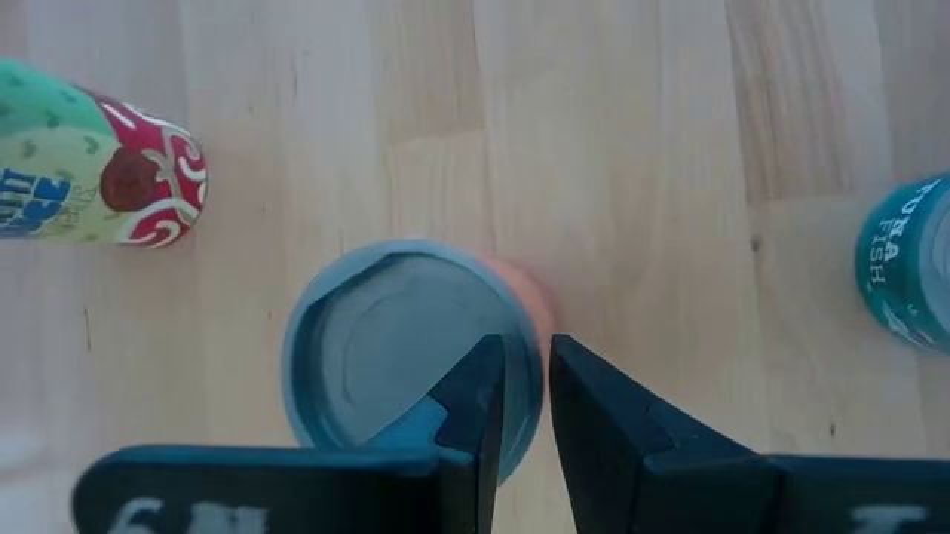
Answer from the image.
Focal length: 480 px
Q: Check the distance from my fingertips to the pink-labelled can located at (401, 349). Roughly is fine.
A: 3 centimeters
